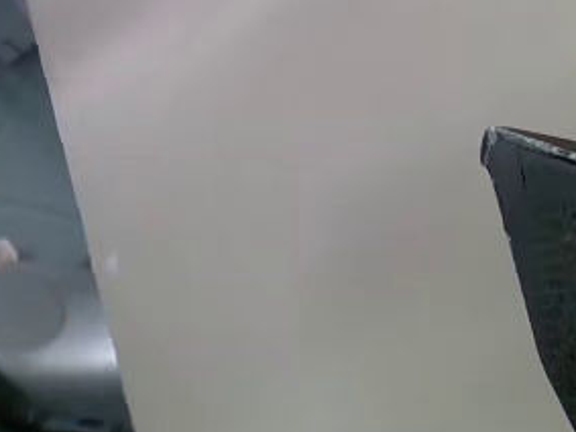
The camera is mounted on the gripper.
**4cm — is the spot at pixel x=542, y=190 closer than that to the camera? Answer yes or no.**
no

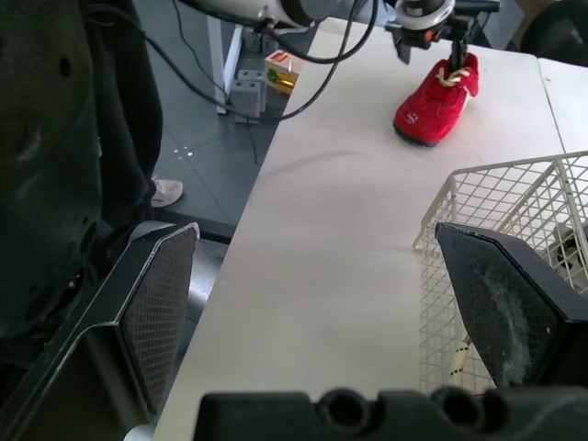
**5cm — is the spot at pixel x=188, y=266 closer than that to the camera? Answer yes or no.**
no

